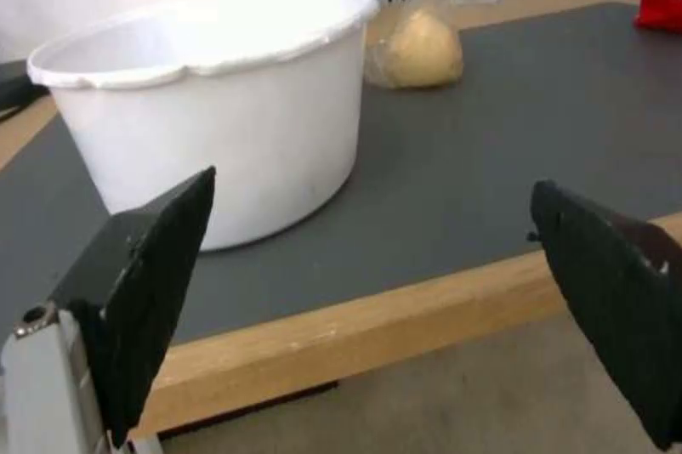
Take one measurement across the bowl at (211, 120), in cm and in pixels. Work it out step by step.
Real size ≈ 18.2 cm
Edges: (81, 156), (362, 79)
Apparent size = √((362 - 81)² + (156 - 79)²) = 291 px
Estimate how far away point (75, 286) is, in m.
0.083
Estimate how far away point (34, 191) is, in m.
0.347
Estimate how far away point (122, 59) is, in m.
0.346
